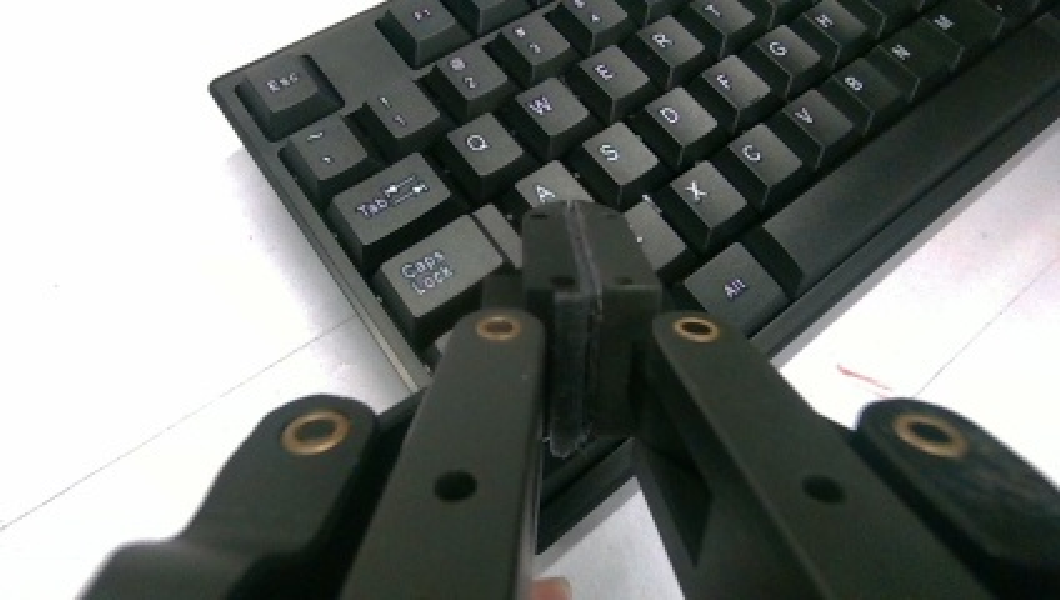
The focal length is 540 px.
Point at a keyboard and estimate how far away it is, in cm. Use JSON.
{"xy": [781, 128], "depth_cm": 13.1}
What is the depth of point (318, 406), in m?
0.066
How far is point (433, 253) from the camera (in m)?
0.109
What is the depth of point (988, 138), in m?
0.133
